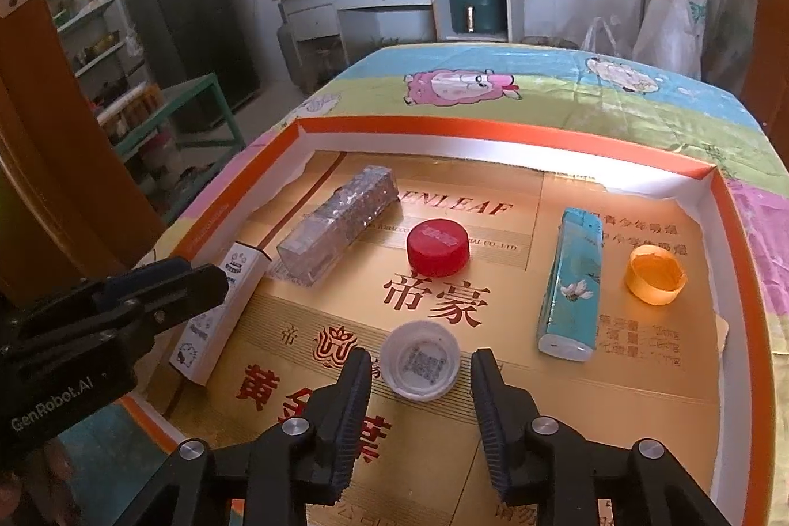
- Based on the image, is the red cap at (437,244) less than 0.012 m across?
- No
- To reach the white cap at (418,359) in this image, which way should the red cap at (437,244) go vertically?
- Down
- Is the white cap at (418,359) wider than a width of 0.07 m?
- No
